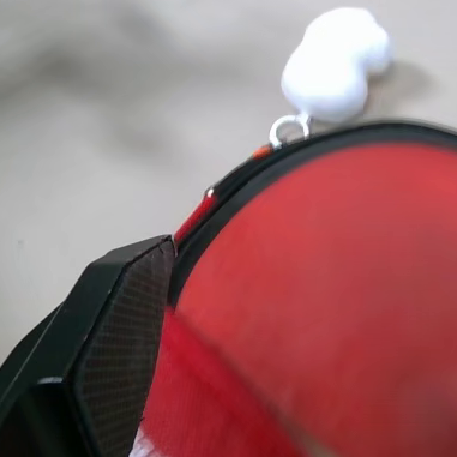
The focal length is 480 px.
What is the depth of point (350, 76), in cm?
24.5
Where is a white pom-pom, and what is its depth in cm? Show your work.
Location: (343, 48)
Opposite edges: (306, 114), (368, 12)
Apparent size = sqrt((368 - 306)^2 + (114 - 12)^2) = 119 px
True size ≈ 6.6 cm
Depth = focal length * true size / apparent size = 480 * 6.6 / 119 = 26.6 cm
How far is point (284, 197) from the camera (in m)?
0.216
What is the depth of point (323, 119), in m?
0.256
